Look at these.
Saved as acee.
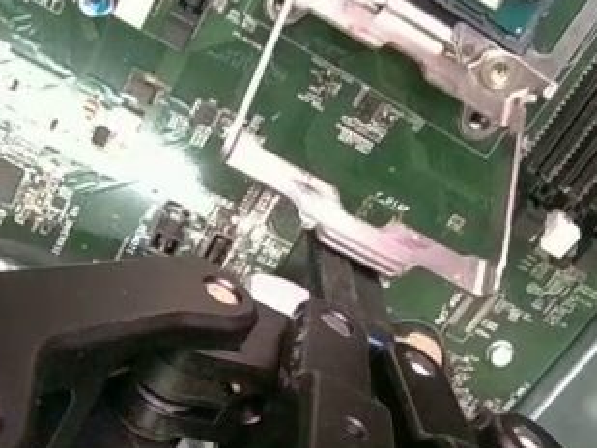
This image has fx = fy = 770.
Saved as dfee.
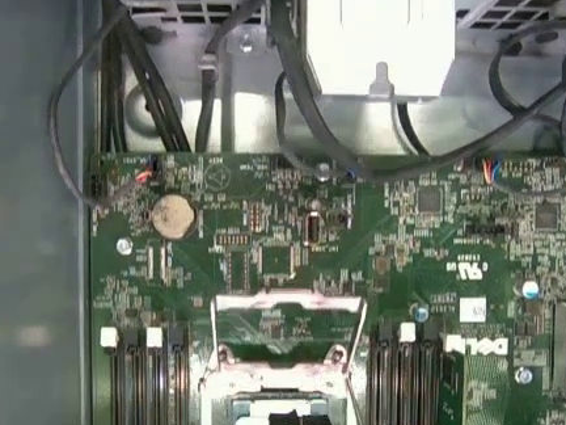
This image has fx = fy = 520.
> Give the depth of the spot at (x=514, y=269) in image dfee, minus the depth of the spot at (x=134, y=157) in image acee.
56 millimeters
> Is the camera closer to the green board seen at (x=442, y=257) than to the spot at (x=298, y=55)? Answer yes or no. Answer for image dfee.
no
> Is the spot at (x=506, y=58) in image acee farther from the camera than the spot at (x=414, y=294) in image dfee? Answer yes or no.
no
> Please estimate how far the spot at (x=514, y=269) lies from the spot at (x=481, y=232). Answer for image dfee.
roughly 25 millimeters
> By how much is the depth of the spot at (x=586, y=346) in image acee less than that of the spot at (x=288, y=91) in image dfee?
45 millimeters
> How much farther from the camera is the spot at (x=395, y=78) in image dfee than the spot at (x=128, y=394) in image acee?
65 millimeters
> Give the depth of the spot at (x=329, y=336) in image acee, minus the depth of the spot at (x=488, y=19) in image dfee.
-131 millimeters
